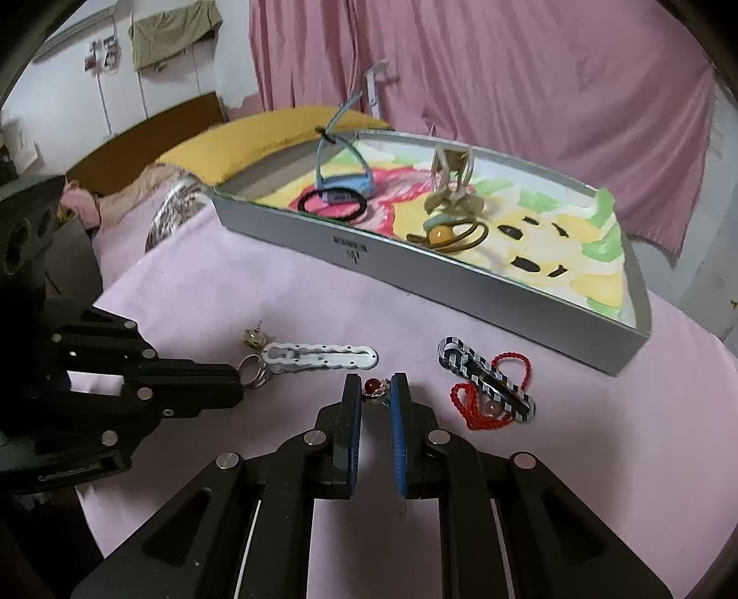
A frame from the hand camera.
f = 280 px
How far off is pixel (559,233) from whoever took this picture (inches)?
8.3 in
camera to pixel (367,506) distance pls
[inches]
3.8 in
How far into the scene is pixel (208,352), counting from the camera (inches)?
5.9 in
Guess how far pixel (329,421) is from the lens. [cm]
9.0 cm
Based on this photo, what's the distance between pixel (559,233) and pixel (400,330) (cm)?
18.5 cm
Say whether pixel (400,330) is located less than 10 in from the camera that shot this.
Yes
